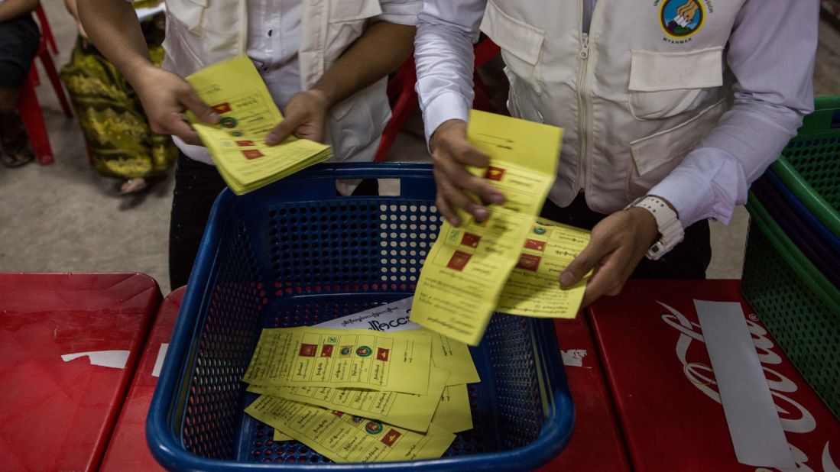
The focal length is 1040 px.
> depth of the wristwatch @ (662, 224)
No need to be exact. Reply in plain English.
Its depth is about 95 centimetres.
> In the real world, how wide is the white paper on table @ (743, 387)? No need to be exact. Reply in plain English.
My estimate is 5 centimetres.
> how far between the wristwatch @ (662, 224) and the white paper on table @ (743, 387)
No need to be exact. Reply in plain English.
Just about 22 centimetres.
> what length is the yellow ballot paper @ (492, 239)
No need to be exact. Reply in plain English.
Maybe 21 centimetres.
